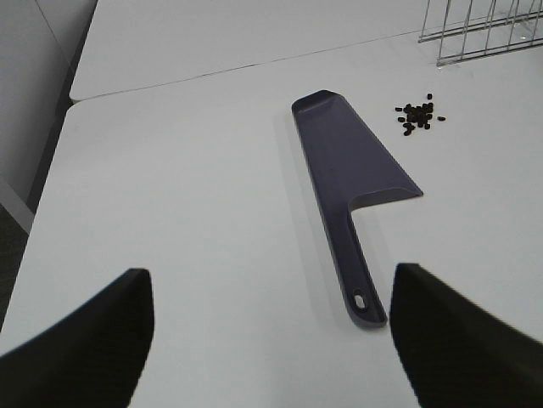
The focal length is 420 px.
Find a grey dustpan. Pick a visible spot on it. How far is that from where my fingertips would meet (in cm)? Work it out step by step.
Where the fingertips would meet: pixel (269, 295), depth: about 12.1 cm
Grey dustpan: pixel (352, 162), depth: about 48.4 cm
Forward = object depth - fingertip depth = 48.4 - 12.1 = 36.3 cm
Right of the fingertips: about 9.6 cm
Down from the fingertips: about -5.8 cm
Straight-line distance = sqrt(forward^2 + right^2 + down^2) = sqrt(36.3^2 + 9.6^2 + (-5.8)^2) = 38.0 cm
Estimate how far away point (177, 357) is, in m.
0.366
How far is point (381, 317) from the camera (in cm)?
36.4
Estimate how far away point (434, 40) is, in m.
0.630
